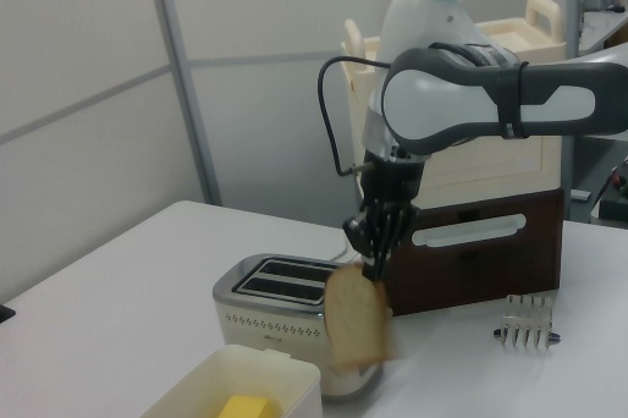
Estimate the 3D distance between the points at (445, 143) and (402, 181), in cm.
16.9
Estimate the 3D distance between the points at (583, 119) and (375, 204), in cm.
32.6
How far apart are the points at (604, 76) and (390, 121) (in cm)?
21.1
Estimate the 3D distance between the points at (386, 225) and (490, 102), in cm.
28.7
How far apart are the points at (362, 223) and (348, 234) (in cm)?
2.3
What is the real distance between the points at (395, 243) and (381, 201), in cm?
9.2
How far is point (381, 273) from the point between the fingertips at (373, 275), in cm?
1.4
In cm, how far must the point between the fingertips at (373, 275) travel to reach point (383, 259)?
2.9
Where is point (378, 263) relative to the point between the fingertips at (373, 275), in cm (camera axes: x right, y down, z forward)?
0.7, -1.5, -2.5
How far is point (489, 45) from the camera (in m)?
0.793
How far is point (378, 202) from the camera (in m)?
0.913
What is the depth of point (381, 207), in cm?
92.2
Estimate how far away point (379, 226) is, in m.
0.938
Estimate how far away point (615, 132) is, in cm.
65.3
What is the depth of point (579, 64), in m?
0.647
